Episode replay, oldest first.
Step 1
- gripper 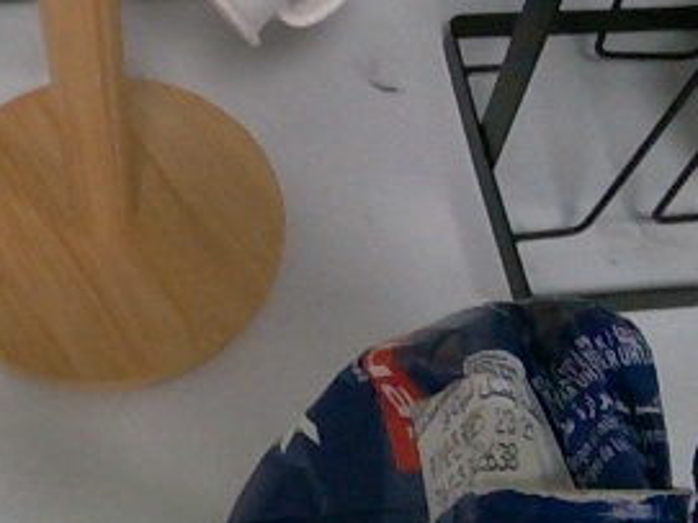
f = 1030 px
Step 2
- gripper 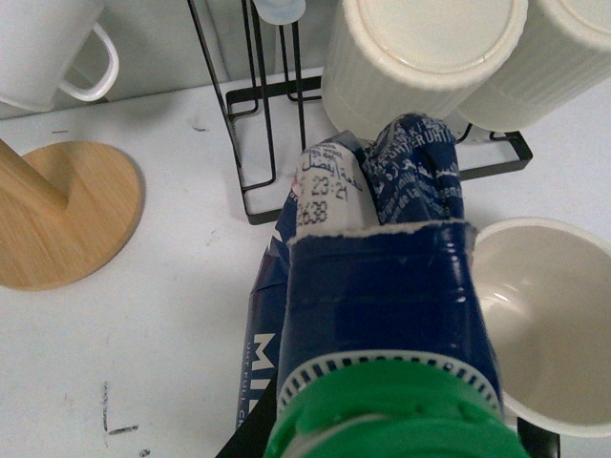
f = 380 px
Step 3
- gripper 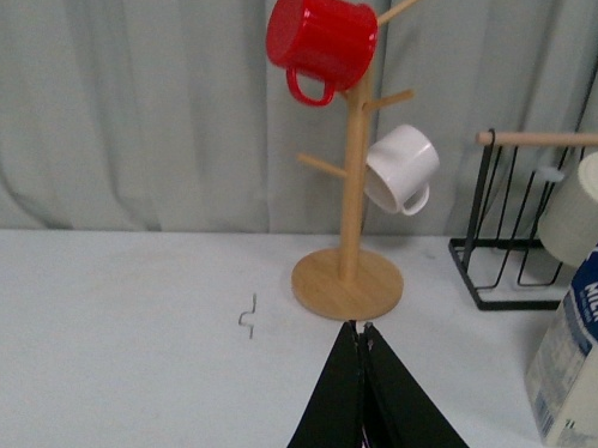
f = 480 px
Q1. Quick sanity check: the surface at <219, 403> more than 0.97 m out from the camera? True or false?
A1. False.

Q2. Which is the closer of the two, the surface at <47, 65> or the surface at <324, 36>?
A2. The surface at <324, 36>.

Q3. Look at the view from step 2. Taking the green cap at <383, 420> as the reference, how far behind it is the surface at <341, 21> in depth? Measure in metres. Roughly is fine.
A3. Roughly 0.11 m.

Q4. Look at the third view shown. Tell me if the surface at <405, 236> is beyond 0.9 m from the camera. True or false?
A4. False.

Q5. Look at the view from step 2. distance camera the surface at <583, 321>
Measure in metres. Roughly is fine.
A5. Roughly 0.21 m.

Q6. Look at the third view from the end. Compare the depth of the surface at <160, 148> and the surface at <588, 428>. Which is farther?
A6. The surface at <160, 148>.

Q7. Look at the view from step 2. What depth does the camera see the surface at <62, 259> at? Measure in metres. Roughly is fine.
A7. Roughly 0.26 m.

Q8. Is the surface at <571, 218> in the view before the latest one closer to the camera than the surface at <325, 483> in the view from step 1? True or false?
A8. False.

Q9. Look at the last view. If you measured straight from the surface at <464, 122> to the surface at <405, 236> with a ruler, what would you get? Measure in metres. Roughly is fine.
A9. Roughly 0.18 m.

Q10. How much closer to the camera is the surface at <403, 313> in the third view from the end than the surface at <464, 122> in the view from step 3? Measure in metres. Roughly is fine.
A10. 0.18 m.

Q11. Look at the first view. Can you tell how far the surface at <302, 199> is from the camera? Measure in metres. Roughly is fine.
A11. Roughly 0.38 m.

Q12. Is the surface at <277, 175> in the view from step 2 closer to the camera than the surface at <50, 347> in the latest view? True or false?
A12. True.

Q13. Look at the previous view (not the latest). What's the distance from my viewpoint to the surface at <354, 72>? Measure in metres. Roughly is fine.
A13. Roughly 0.17 m.

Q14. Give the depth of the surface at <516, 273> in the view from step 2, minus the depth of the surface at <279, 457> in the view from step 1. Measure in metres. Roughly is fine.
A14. 0.04 m.

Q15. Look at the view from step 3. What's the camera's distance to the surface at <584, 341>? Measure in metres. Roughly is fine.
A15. Roughly 0.32 m.

